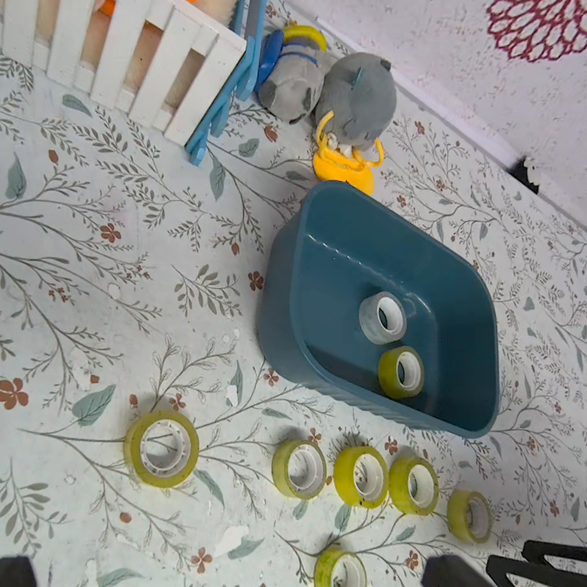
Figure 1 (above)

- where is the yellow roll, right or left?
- Left
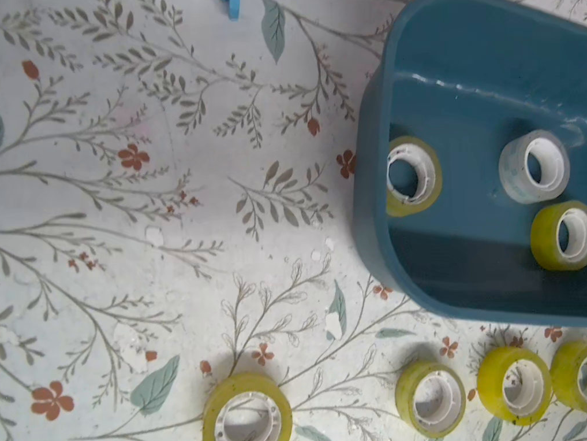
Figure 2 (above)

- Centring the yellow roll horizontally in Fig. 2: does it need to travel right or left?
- Left
